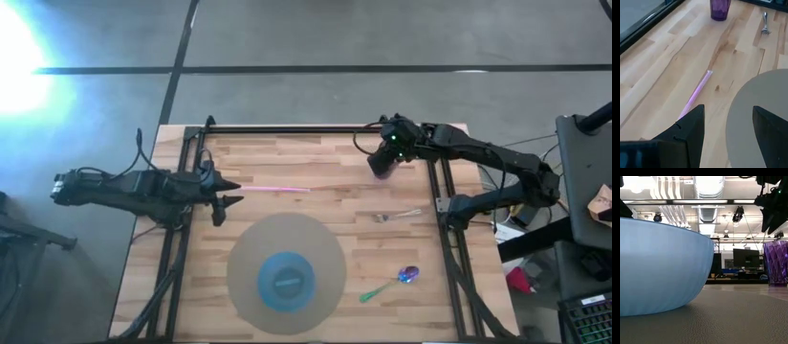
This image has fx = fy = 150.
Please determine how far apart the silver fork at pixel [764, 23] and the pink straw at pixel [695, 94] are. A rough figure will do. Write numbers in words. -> Thirty-nine centimetres.
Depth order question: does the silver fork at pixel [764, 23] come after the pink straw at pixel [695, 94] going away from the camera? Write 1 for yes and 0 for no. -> 1
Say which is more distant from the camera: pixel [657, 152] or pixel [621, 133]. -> Pixel [621, 133].
